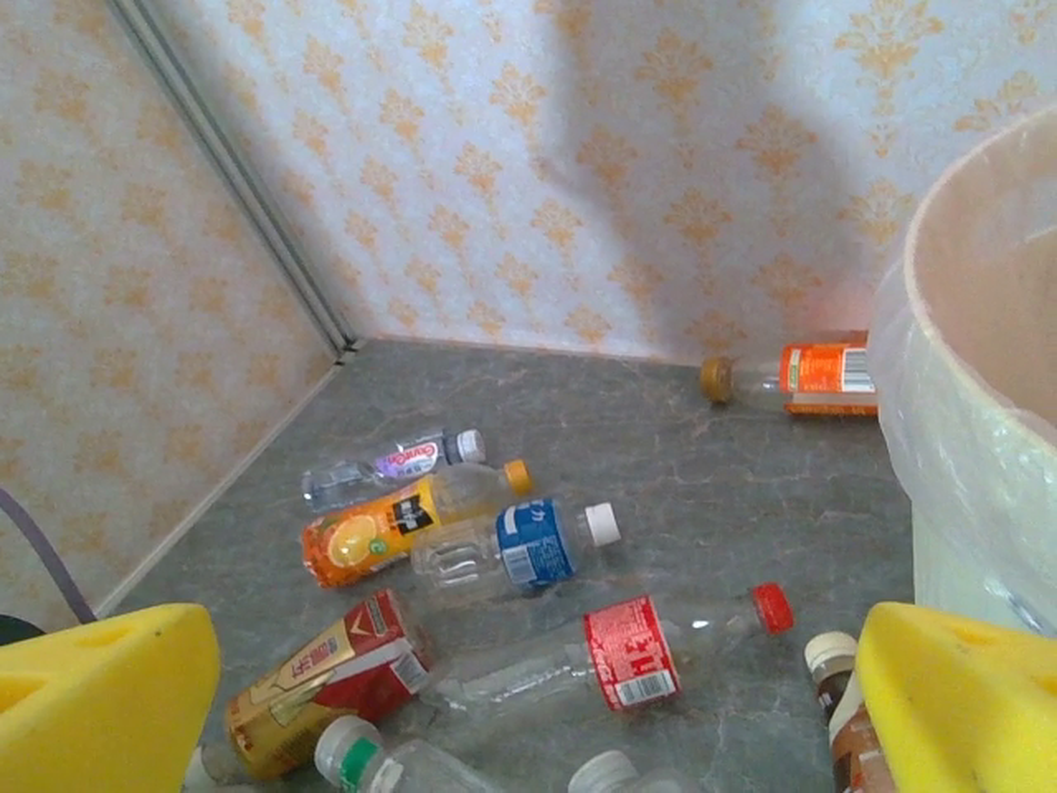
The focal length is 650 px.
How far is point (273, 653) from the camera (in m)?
0.551
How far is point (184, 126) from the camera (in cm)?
75.2
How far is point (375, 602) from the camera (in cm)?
47.5
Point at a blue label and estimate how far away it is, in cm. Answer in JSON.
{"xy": [526, 529], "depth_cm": 48.4}
